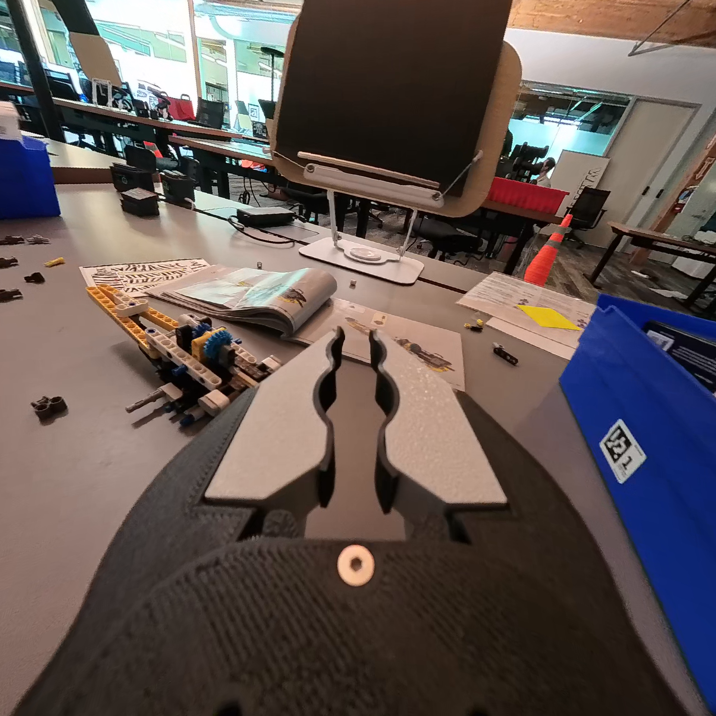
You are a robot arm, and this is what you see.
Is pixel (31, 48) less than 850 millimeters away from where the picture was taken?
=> no
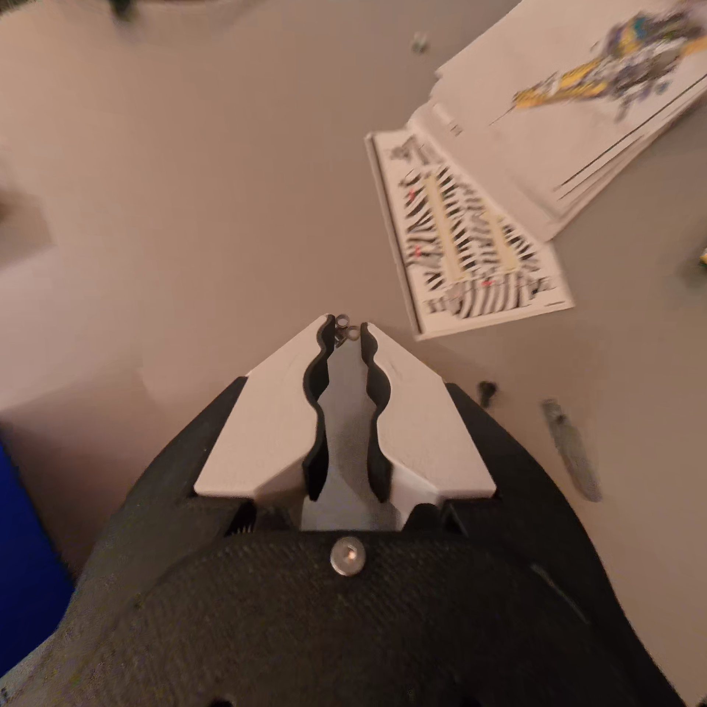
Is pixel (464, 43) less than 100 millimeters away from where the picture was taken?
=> no
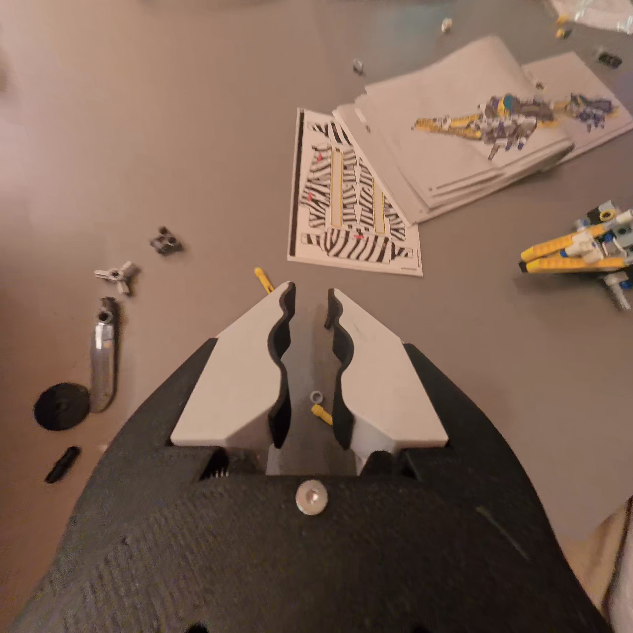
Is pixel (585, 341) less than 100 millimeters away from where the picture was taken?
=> no
